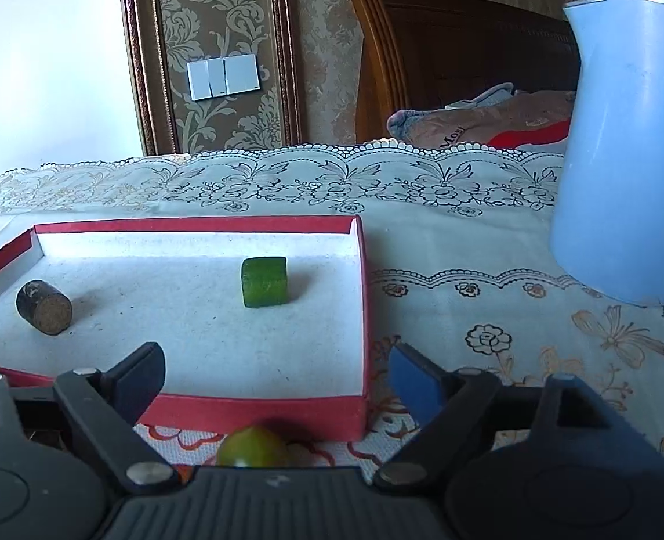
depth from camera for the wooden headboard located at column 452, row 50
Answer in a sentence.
The wooden headboard located at column 452, row 50 sits 1262 mm from the camera.
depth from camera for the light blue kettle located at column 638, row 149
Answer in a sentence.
The light blue kettle located at column 638, row 149 sits 244 mm from the camera.
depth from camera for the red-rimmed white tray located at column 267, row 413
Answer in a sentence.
The red-rimmed white tray located at column 267, row 413 sits 185 mm from the camera.
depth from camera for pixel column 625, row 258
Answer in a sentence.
Pixel column 625, row 258 sits 274 mm from the camera.
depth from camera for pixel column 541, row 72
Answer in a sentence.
Pixel column 541, row 72 sits 1692 mm from the camera.
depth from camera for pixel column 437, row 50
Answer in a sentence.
Pixel column 437, row 50 sits 1211 mm from the camera.
